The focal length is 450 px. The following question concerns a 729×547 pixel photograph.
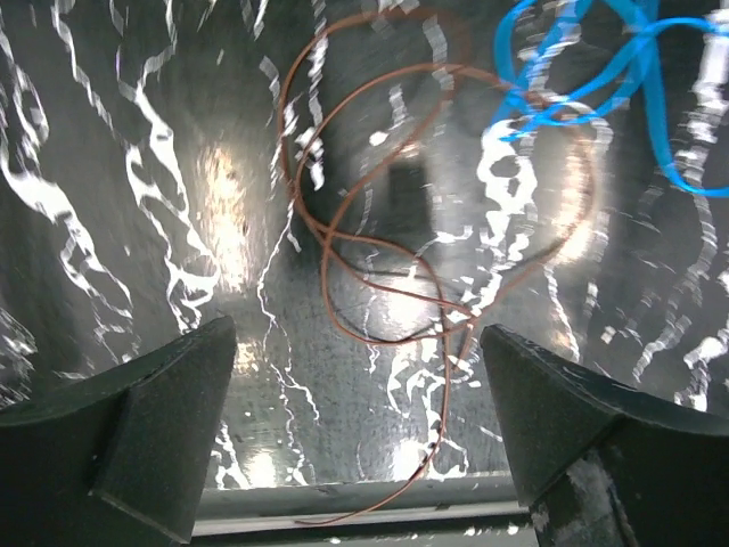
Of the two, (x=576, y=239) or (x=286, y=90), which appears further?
(x=576, y=239)

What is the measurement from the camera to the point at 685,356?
0.25 metres

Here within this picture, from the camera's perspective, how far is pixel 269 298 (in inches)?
8.85

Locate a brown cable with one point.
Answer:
[450, 323]

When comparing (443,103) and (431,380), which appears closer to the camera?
(443,103)

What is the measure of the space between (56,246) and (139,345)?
6.2 centimetres

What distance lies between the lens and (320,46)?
0.19m

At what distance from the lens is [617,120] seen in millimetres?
207

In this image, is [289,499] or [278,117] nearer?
[278,117]

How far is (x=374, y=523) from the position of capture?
274mm

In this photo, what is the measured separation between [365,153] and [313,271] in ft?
0.20

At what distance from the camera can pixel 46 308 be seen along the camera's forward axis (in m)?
0.22

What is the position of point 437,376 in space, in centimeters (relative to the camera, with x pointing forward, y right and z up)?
(24.4, 3.9, -5.4)

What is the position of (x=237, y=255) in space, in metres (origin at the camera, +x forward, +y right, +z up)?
(0.217, -0.063, 0.011)

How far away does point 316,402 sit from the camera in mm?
245

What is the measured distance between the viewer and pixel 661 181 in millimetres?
217

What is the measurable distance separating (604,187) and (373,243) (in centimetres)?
11.7

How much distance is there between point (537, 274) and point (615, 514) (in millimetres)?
168
